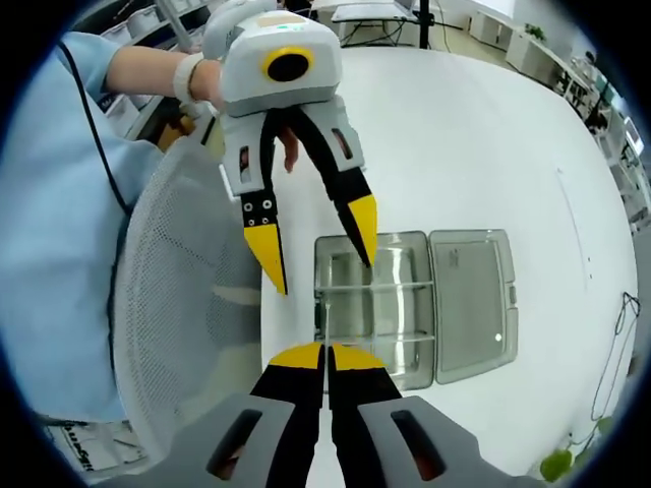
Which of the surface at (354, 153) and the surface at (482, 138) is at the greater distance from the camera? Reply in plain English.
Seen from the camera, of the surface at (354, 153) and the surface at (482, 138) the further one is the surface at (482, 138).
depth check: the surface at (238, 348) beyond the surface at (203, 122)?
No
The surface at (317, 207) is how far from the camera? Reply in plain English.
By my estimate, the surface at (317, 207) is 28.2 centimeters from the camera.
Looking at this photo, is the surface at (348, 136) farther from the camera than the surface at (405, 192)?
No
The surface at (203, 122) to the surface at (238, 348), how far? Reply in plain English.
The real-world distance between the surface at (203, 122) and the surface at (238, 348) is approximately 199.8 centimeters.
If you measured straight from the surface at (354, 153) to the surface at (482, 138) with a ruler, what would you get? Reply in plain English.
The actual distance between the surface at (354, 153) and the surface at (482, 138) is close to 31.9 centimeters.
Estimate, in the real 3D scene, the distance from the surface at (405, 192) to the surface at (317, 207). Reply in plain English.
The surface at (405, 192) and the surface at (317, 207) sit about 11.9 centimeters from each other.
